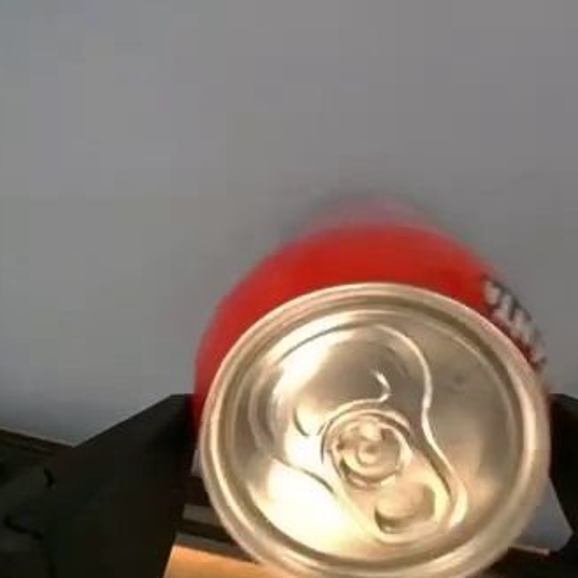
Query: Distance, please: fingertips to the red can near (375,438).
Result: 2.6 centimeters
